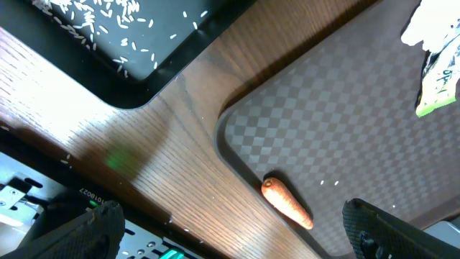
From the tips of the fingers, how far is it to the black tray at pixel (126, 93)? Round it. 15 centimeters
